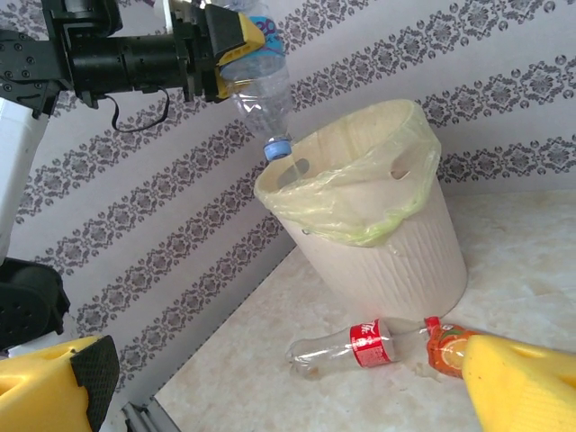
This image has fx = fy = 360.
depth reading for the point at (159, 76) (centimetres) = 38.2
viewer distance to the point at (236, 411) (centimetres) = 59.9
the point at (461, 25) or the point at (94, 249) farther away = point at (94, 249)
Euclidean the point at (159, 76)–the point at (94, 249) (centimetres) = 50.5
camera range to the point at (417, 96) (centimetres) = 70.5
